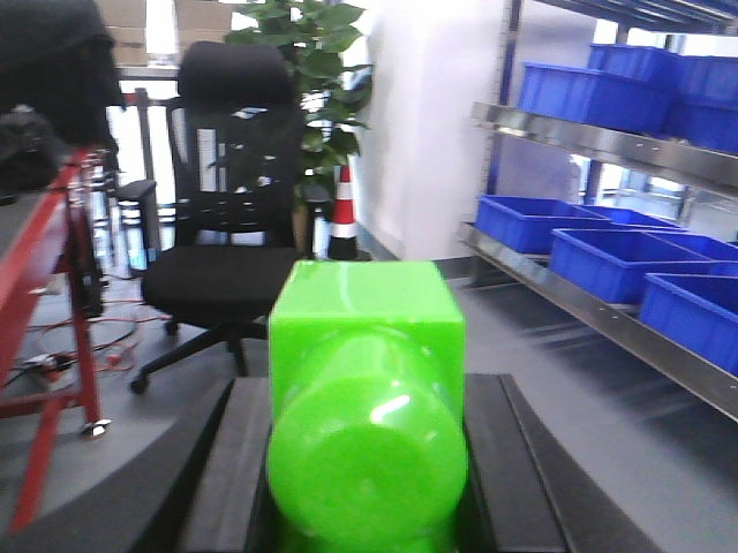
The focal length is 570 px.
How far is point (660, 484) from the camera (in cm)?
157.6
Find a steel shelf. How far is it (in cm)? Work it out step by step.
Location: (600, 143)
Edges: (605, 163), (613, 130)
Apparent size = sqrt((613 - 605)^2 + (163 - 130)^2) = 34 px
Actual size: about 10.2 cm
Depth = focal length * actual size / apparent size = 570 * 10.2 / 34 = 171.0 cm
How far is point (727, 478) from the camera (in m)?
1.61
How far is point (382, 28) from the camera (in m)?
2.63
